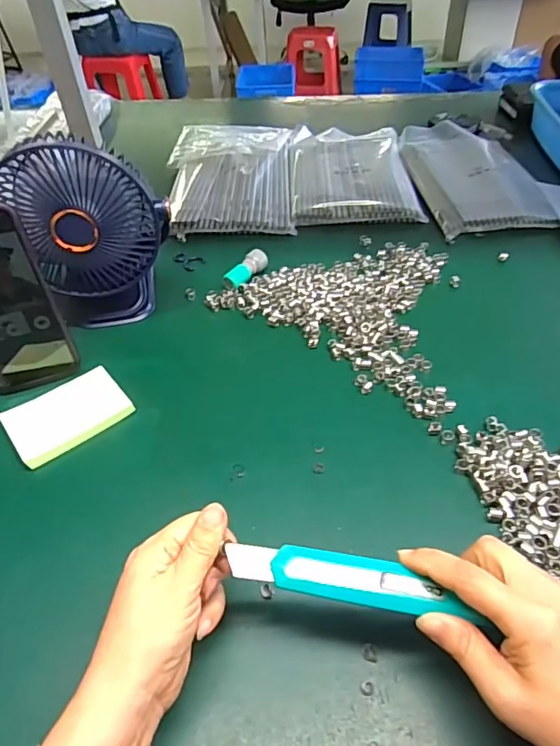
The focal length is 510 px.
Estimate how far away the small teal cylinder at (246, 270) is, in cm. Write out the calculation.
Edges: (228, 284), (266, 253)
Actual size ≈ 5.7 cm
Apparent size = √((266 − 228)² + (284 − 253)²) = 49 px
Distance from the camera = focal length × actual size / apparent size = 510 × 5.7 / 49 = 59.3 cm
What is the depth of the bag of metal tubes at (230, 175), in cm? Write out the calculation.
Edges: (171, 233), (309, 131)
Actual size ≈ 26.5 cm
Apparent size = √((309 − 171)² + (233 − 131)²) = 172 px
Distance from the camera = focal length × actual size / apparent size = 510 × 26.5 / 172 = 78.6 cm
